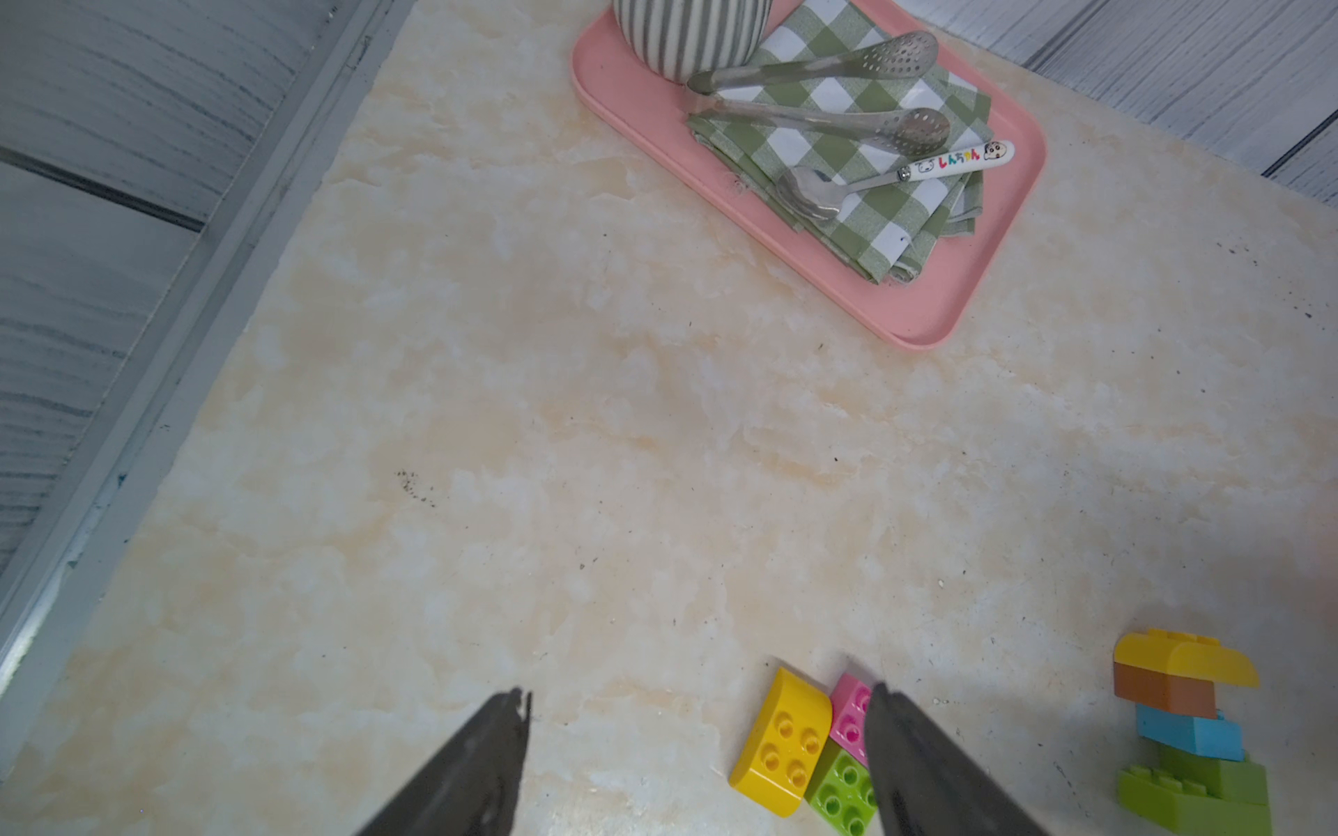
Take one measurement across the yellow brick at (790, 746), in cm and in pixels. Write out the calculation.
Actual span ~ 3.5 cm
Opposite edges: (752, 729), (817, 758)
Span in the image = sqrt((817 - 752)**2 + (758 - 729)**2) = 71 px
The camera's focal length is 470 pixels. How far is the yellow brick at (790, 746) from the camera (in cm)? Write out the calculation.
Distance = focal length * actual span / span in the image = 470 * 3.5 / 71 = 23.2 cm
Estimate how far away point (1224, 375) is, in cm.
34.7
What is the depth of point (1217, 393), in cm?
34.3
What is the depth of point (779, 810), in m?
0.239
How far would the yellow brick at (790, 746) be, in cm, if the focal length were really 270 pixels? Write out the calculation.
Distance = focal length * actual span / span in the image = 270 * 3.5 / 71 = 13.3 cm
